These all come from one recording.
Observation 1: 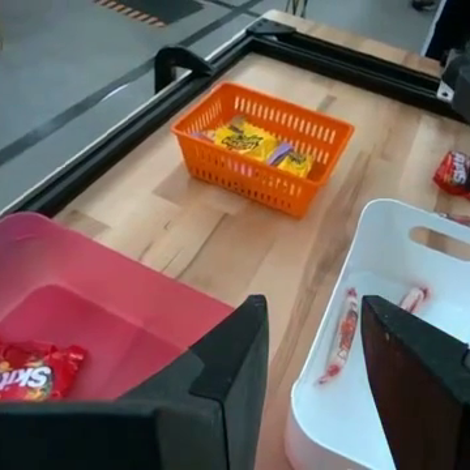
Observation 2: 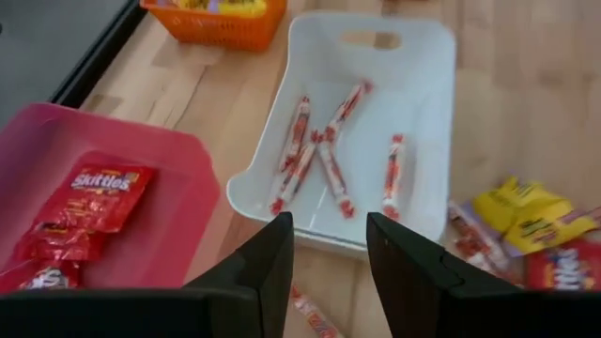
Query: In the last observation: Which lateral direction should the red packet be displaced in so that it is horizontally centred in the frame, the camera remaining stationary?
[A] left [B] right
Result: B
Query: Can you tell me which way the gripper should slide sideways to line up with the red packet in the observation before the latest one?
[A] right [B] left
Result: B
